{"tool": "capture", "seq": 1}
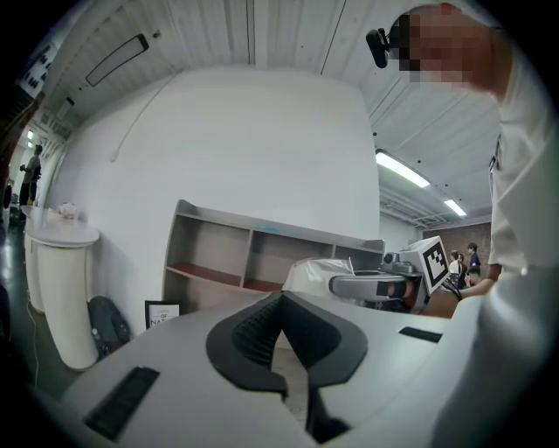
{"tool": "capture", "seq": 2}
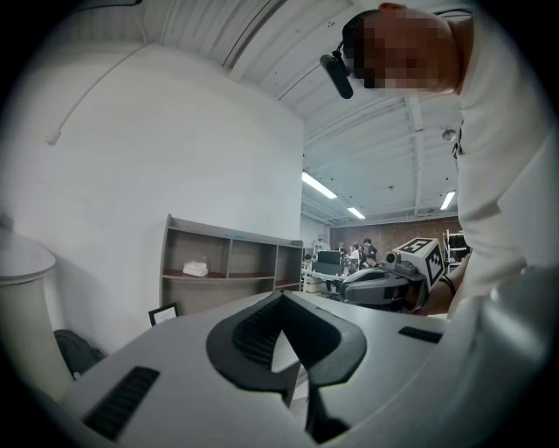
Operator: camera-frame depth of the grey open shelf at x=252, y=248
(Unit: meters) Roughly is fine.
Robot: Roughly 0.87 metres.
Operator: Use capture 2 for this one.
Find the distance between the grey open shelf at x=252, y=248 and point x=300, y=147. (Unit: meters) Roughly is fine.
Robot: Roughly 1.17 metres.
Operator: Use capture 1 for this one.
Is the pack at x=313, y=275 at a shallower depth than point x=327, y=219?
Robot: Yes.
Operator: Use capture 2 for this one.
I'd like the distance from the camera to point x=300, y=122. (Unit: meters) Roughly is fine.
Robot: Roughly 1.40 metres.
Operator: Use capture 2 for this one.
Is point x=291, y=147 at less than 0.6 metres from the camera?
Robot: No.
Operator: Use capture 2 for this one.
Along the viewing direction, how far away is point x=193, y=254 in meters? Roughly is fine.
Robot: Roughly 0.63 metres.
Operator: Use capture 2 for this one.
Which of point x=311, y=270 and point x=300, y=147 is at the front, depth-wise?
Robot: Point x=300, y=147.
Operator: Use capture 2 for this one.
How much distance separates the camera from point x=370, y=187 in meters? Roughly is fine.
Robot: Roughly 2.85 metres.
